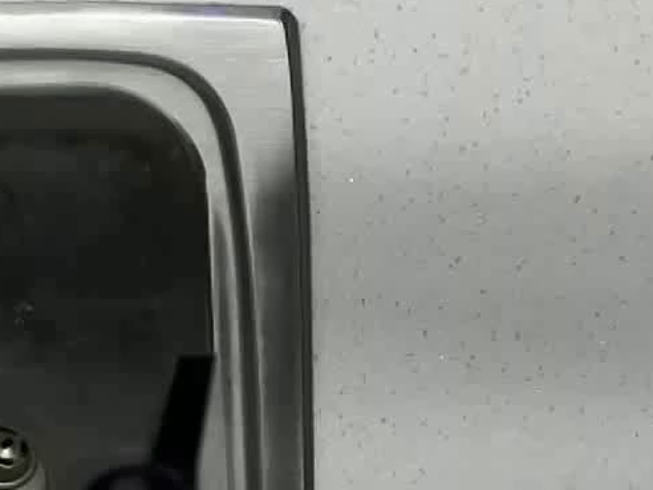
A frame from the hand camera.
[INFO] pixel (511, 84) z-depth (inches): 18.4
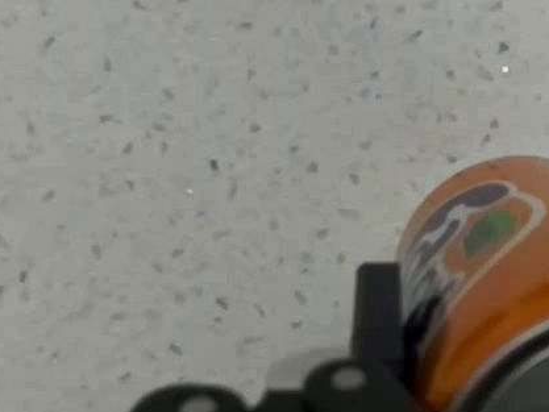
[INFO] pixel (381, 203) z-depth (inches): 8.5
